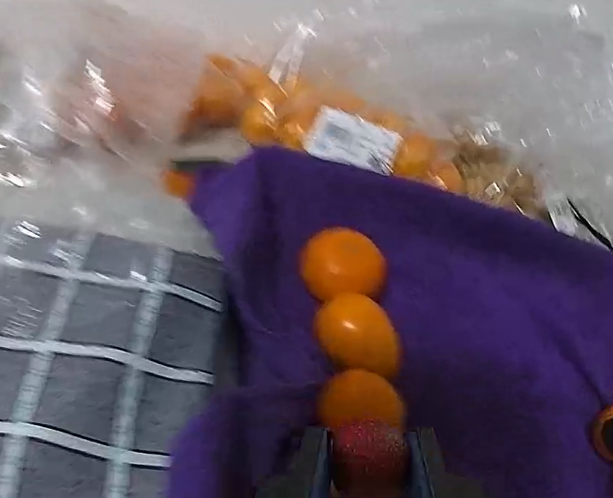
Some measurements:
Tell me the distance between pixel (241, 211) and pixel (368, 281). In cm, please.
6.7 cm.
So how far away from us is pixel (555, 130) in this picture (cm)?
33.8 cm.
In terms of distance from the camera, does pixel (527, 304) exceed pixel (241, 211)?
Yes.
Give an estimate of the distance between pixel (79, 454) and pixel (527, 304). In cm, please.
26.5 cm.
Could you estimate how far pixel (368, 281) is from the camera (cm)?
21.1 cm.
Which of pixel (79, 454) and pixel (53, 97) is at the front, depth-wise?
Pixel (79, 454).
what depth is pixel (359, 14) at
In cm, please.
30.4 cm.
